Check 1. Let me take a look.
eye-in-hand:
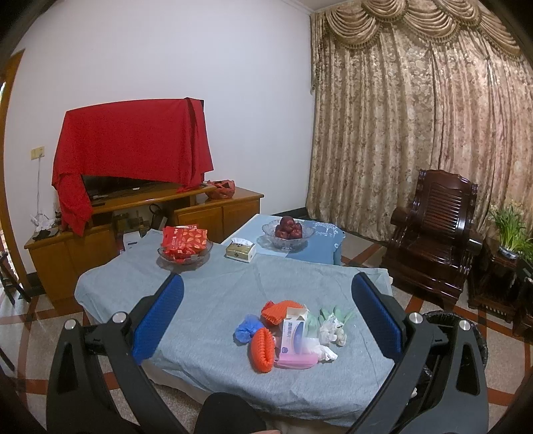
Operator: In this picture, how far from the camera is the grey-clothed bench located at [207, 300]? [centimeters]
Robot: 64
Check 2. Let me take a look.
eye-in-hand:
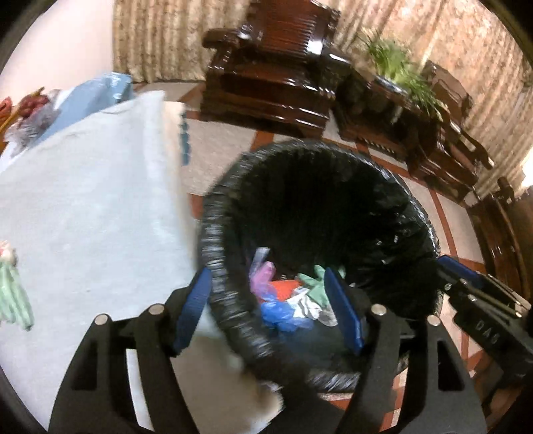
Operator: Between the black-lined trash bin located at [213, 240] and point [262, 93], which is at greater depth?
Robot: point [262, 93]
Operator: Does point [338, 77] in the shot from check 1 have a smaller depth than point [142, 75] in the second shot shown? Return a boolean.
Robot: false
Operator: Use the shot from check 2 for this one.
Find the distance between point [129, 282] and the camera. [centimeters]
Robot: 16
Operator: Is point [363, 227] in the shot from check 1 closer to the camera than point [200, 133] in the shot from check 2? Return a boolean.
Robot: false
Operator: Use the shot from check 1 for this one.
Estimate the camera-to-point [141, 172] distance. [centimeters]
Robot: 123
